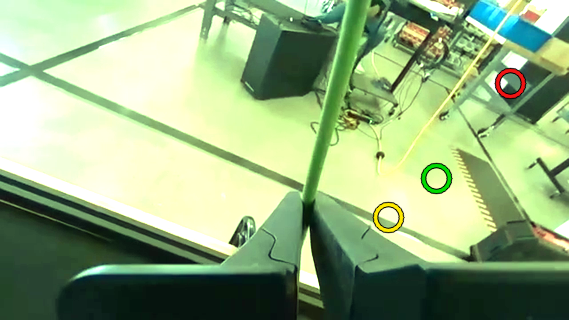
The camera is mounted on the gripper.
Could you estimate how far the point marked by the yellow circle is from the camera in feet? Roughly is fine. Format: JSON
{"estimate_ft": 6}

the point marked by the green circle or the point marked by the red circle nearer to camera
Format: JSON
{"estimate": "point marked by the green circle"}

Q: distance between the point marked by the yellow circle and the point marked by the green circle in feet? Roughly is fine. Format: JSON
{"estimate_ft": 3}

